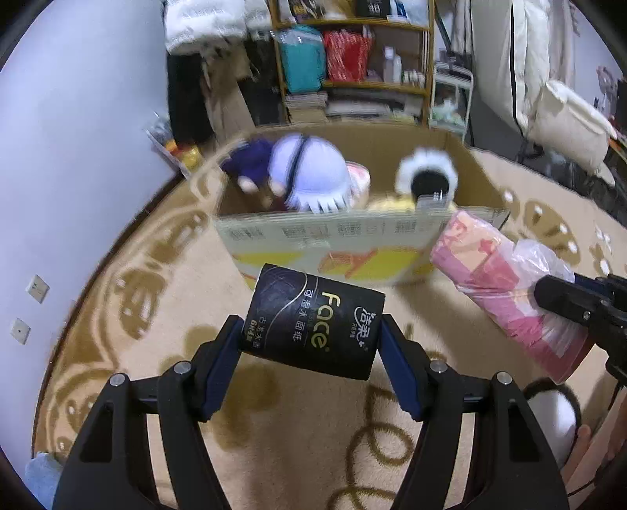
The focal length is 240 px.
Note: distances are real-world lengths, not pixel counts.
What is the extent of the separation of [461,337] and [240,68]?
1.22 m

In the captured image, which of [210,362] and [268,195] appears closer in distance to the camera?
[210,362]

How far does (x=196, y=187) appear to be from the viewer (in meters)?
0.41

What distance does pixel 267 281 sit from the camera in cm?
11.4

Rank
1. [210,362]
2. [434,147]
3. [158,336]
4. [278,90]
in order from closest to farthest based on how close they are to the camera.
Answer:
[210,362] < [158,336] < [434,147] < [278,90]

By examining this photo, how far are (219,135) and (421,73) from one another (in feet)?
3.35

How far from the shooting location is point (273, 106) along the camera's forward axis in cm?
103.8

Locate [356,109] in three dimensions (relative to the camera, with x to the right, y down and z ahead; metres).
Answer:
(0.217, -0.696, 0.982)

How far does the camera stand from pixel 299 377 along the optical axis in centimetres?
19.0

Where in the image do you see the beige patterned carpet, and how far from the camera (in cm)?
(305, 443), 15.2 cm

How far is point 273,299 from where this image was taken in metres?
0.11

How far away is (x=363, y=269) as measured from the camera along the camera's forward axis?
0.21 meters

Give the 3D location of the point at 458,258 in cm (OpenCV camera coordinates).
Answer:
(9.1, 0.1, 12.8)

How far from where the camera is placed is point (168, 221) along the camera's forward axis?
342 millimetres

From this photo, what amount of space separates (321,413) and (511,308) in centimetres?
16.2

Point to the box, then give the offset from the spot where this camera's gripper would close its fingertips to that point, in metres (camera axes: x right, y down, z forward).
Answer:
(337, 239), offset (0.020, -0.047, 0.048)

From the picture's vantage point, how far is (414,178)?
0.628 feet

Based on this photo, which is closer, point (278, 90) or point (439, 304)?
point (439, 304)

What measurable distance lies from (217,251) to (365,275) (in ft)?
0.59
